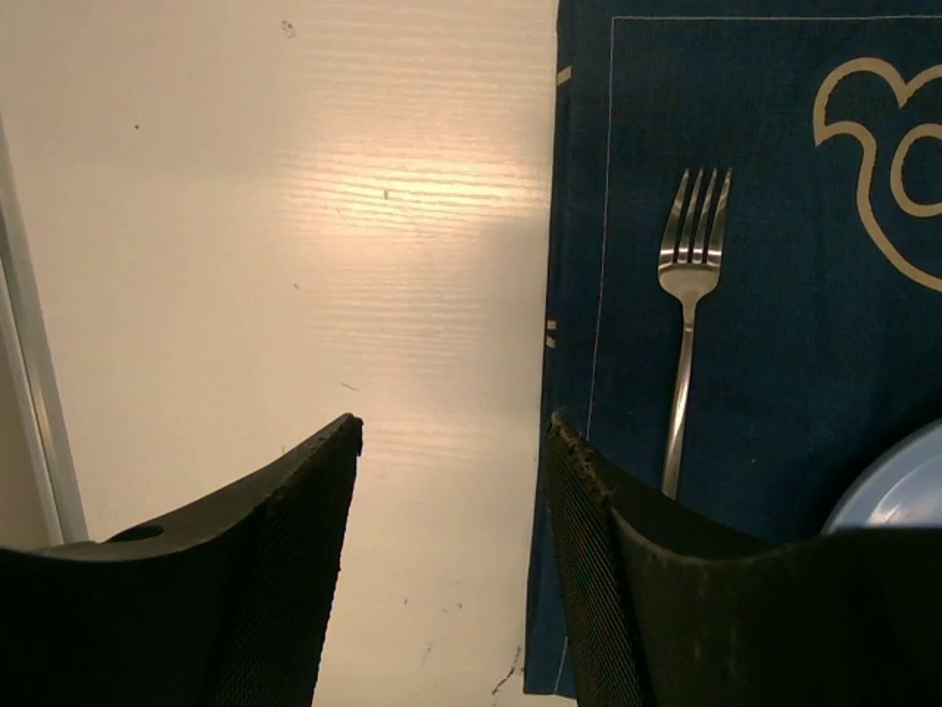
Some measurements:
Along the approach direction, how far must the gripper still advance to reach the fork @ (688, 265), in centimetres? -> 11.4 centimetres more.
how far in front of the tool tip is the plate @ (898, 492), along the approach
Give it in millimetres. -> Something like 39 millimetres.
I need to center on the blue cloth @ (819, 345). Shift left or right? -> I'm going with right.
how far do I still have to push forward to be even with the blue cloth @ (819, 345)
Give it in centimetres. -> 8.8 centimetres.
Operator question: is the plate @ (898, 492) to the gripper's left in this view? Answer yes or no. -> no
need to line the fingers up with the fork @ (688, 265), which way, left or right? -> My answer: right.
